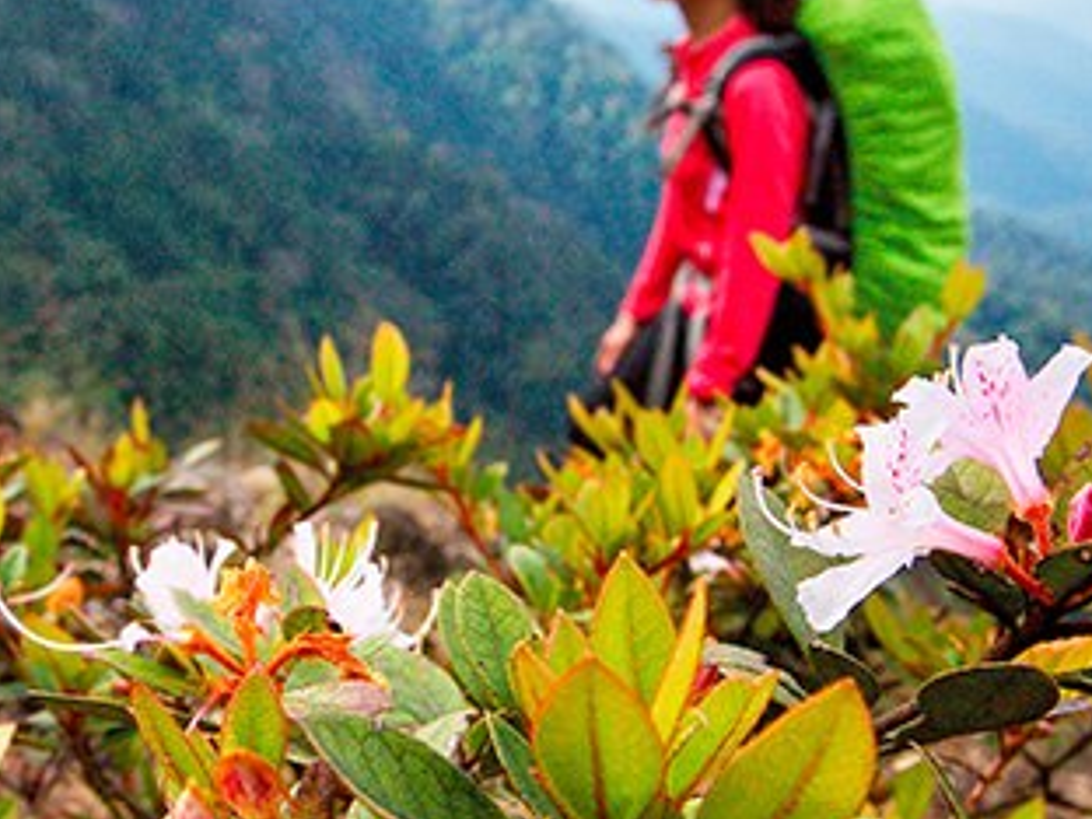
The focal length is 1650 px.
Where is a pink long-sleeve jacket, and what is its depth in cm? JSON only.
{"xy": [722, 204], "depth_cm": 279.9}
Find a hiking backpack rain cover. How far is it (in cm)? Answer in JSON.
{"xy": [873, 138], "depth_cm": 286.6}
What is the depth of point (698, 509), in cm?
140.2
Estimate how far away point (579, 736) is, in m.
0.86
